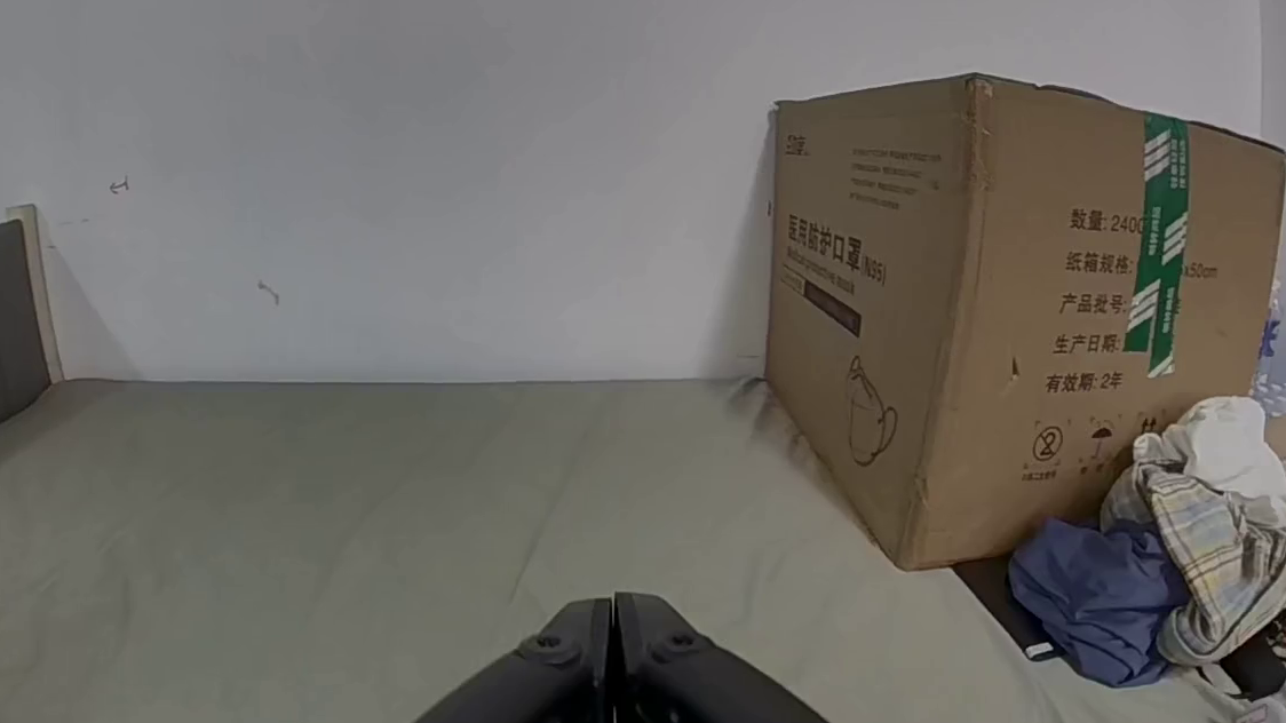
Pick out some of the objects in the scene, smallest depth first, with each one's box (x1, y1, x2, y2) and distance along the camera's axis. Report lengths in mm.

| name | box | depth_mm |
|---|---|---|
| blue cloth | [1008, 521, 1190, 686] | 453 |
| large cardboard box | [767, 76, 1286, 567] | 537 |

